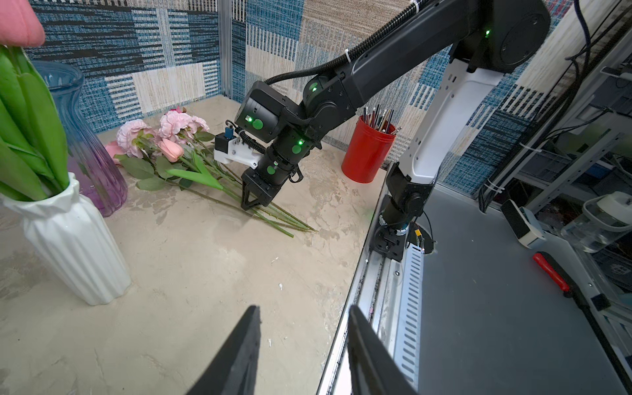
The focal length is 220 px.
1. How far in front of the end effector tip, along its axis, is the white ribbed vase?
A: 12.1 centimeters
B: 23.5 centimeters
A
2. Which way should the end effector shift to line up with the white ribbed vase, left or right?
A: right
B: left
B
